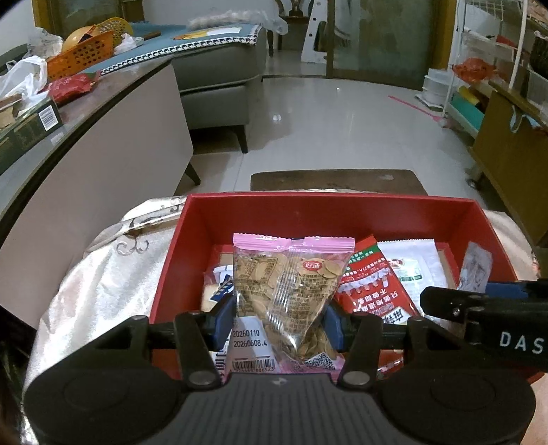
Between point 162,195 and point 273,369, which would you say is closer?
point 273,369

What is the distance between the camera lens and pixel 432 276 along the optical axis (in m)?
0.205

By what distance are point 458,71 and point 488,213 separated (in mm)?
811

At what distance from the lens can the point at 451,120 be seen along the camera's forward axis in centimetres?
99.1

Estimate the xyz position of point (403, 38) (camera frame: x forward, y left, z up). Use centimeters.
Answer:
(122.2, -81.5, 120.9)

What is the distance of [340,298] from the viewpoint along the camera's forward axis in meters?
0.200

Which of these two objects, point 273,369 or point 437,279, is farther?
point 437,279

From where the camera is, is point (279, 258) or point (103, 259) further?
point (103, 259)

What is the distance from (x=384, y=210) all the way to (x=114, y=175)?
0.377 meters

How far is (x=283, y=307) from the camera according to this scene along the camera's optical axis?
132 millimetres

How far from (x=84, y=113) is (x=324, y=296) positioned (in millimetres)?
388

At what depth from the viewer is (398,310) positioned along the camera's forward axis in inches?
6.97

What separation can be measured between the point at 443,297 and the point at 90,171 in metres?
0.404

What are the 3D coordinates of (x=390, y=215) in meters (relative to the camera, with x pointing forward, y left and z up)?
(0.225, -0.107, 0.007)

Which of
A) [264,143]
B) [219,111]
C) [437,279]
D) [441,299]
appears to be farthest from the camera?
[264,143]

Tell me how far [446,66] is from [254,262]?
5.542ft

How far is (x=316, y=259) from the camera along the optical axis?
0.143 metres

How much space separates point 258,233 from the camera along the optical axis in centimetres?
24.3

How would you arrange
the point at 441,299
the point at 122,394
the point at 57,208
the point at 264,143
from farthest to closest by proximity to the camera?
the point at 264,143 > the point at 57,208 > the point at 441,299 > the point at 122,394

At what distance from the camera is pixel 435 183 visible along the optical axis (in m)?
0.746

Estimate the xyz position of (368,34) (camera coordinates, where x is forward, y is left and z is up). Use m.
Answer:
(1.286, -0.593, 1.225)

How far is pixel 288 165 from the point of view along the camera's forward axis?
2.705 feet

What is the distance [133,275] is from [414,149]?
1.013 metres
